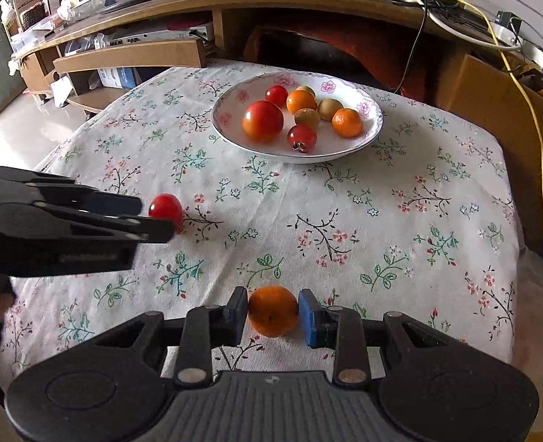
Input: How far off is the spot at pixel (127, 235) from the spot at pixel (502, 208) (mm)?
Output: 334 mm
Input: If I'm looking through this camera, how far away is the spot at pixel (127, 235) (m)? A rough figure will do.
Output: 0.13 m
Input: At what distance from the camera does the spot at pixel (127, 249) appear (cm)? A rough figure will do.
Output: 13 cm
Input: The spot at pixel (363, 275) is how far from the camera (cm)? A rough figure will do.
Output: 20 cm
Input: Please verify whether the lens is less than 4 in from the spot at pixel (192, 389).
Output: yes
